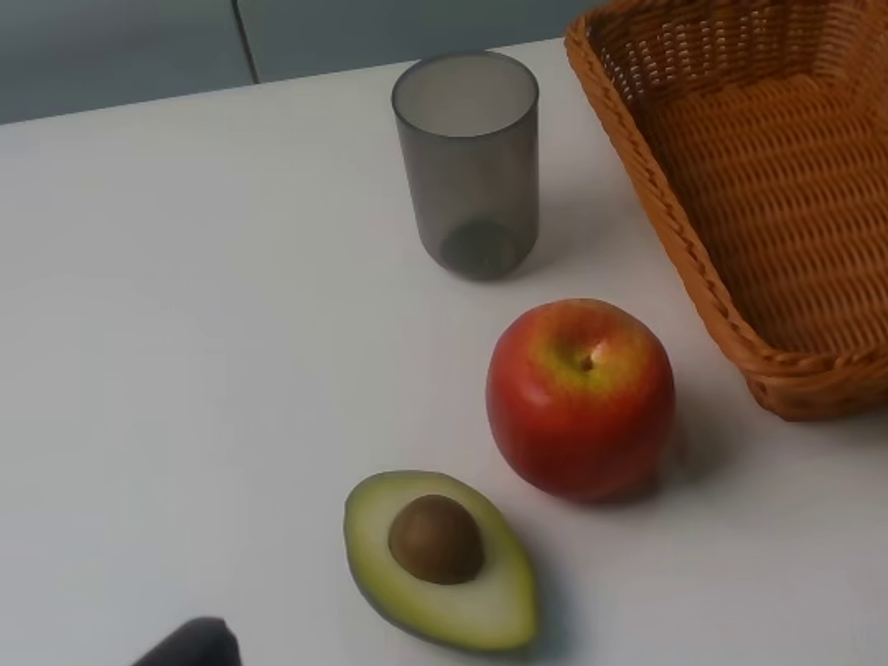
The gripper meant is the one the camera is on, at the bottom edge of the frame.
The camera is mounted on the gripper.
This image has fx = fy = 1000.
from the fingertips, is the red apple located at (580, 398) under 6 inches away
No

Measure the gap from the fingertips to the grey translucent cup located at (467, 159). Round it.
14 inches

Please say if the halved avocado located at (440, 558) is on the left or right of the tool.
Left

